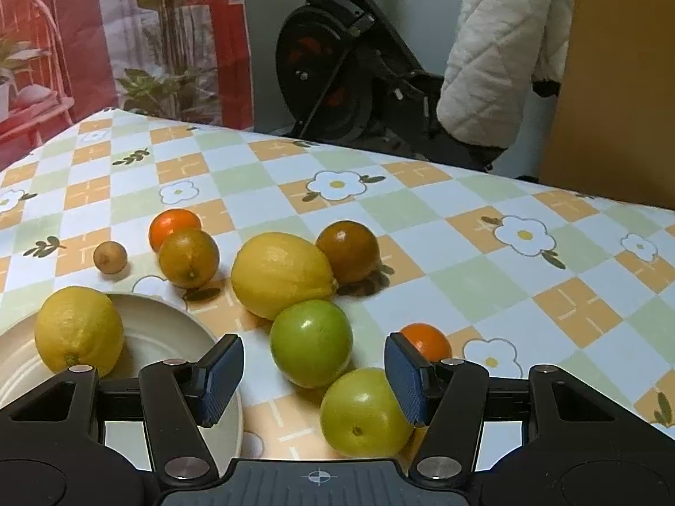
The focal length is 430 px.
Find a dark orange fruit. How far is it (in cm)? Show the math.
Location: (347, 251)
Endpoints: (335, 222), (366, 277)
Span in pixels = √((366 − 335)² + (277 − 222)²) = 63 px
Physical span ≈ 4.3 cm
Depth = focal length × physical span / span in pixels = 430 × 4.3 / 63 = 29.3 cm
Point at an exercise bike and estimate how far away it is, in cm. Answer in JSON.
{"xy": [346, 70], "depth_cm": 118.6}
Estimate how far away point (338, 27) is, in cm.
110.8
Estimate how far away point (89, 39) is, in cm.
82.1
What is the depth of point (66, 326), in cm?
20.5
